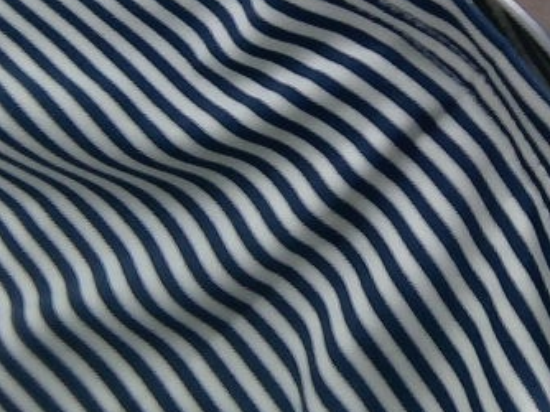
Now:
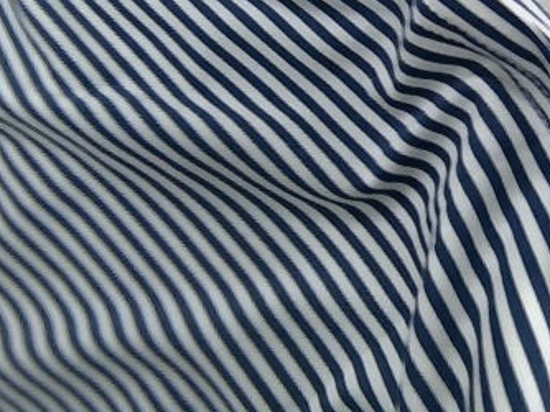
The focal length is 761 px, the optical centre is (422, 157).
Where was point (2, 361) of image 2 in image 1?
out of view
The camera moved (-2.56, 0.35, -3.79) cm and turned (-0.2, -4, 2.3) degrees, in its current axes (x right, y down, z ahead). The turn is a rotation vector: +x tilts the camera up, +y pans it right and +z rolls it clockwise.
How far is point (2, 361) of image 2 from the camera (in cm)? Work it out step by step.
Same point in image 1: out of view, so can't triangulate
Depth by eye ~ 23.2 cm
